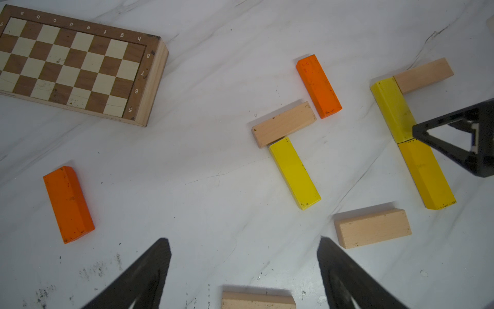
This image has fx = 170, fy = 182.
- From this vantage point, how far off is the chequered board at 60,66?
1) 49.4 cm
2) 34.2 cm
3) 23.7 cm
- 3
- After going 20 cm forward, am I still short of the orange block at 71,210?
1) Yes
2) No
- 2
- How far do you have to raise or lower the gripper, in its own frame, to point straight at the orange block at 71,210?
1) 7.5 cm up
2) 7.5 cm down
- 2
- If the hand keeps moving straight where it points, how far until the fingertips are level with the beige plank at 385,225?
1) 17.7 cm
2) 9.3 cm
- 2
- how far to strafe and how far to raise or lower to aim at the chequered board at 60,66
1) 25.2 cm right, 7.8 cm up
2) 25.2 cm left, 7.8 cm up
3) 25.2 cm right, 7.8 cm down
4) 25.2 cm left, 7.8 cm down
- 2
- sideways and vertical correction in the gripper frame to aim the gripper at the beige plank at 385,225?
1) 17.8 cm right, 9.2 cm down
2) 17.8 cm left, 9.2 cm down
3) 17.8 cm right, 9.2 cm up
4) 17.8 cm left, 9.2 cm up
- 1
